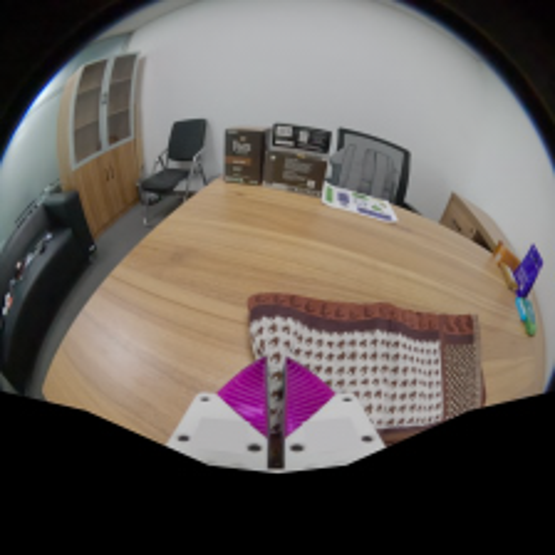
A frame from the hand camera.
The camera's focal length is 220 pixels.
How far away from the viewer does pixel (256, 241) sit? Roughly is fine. 35 centimetres
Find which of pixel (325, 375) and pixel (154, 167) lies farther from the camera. Pixel (154, 167)
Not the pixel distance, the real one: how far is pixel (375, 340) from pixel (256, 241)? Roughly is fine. 23 centimetres
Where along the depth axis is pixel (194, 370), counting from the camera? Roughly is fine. 20 centimetres
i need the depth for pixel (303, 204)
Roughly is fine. 46 centimetres
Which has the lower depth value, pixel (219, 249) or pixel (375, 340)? Pixel (375, 340)
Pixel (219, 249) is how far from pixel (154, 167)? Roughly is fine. 181 centimetres
